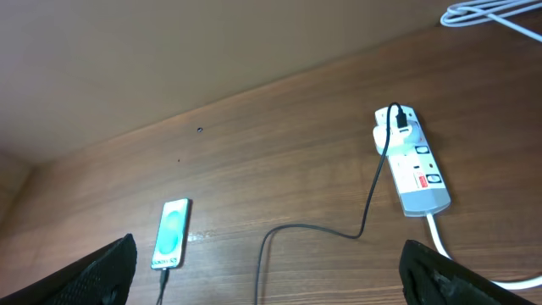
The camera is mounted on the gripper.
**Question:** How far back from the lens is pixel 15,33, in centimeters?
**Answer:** 58.8 centimeters

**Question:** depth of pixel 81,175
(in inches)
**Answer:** 32.8 inches

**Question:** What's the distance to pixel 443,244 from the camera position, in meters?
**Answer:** 0.380 meters

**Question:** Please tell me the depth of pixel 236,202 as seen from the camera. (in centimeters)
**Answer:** 55.4 centimeters

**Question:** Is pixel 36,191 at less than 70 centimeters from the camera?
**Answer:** no

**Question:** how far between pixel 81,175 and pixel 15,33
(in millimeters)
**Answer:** 411 millimeters

